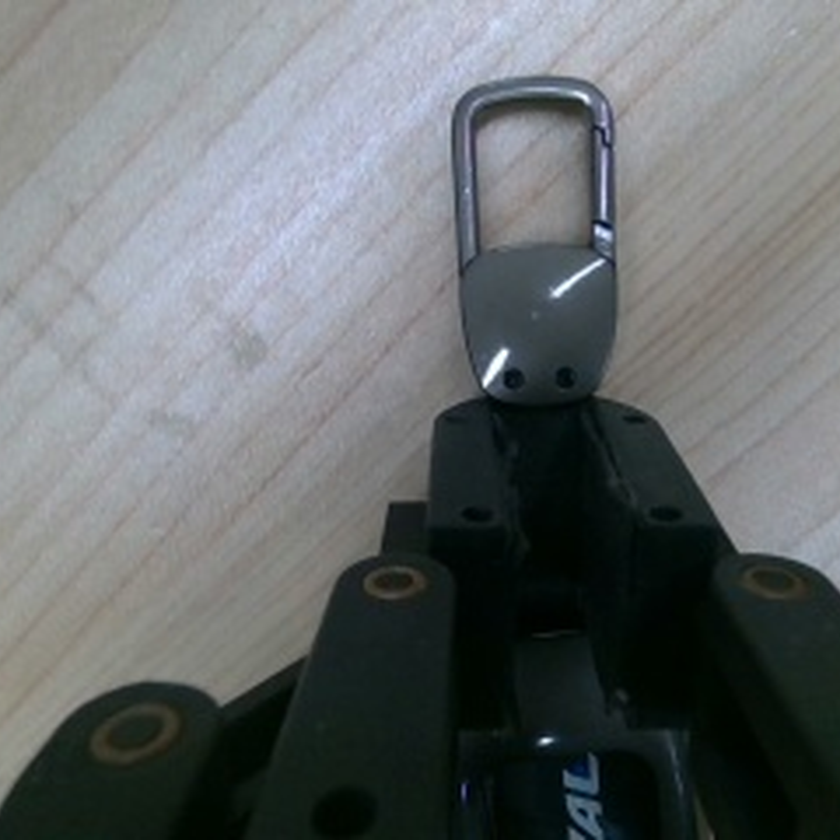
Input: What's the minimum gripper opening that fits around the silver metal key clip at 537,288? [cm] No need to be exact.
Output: I'd estimate 2 cm.
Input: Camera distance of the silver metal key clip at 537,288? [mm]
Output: 86 mm from the camera.
